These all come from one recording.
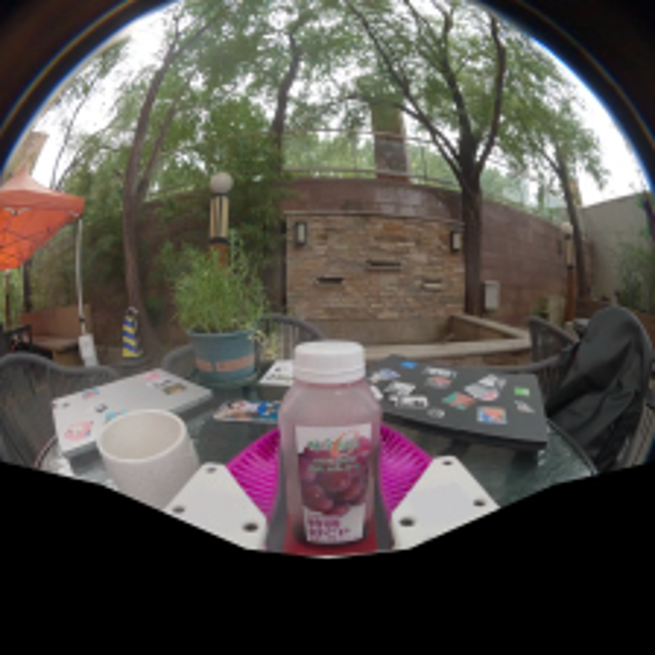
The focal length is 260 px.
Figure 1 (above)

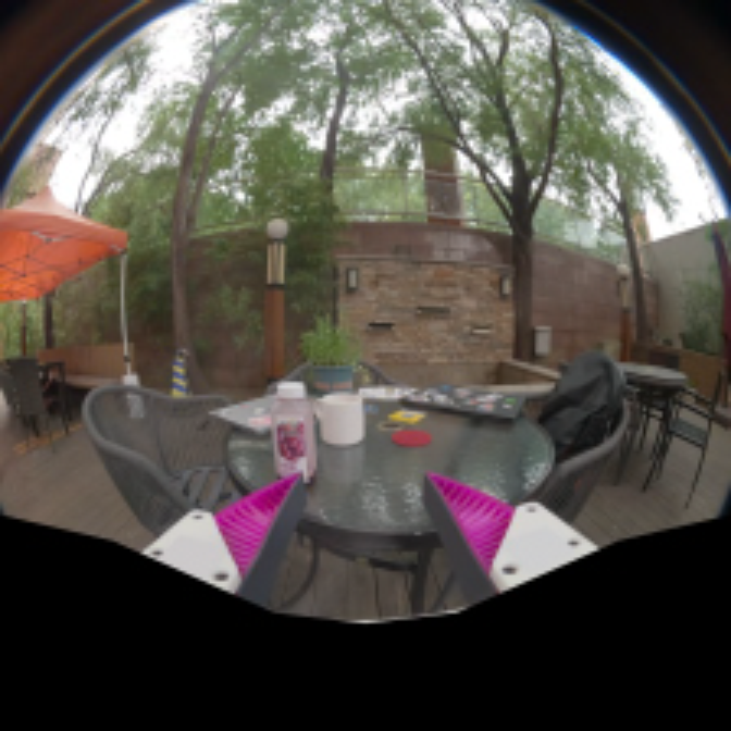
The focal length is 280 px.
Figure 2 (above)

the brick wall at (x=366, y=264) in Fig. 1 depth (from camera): 3.2 m.
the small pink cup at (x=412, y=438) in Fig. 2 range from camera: 0.6 m.
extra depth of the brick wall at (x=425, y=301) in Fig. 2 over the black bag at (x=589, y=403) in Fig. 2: 3.0 m.
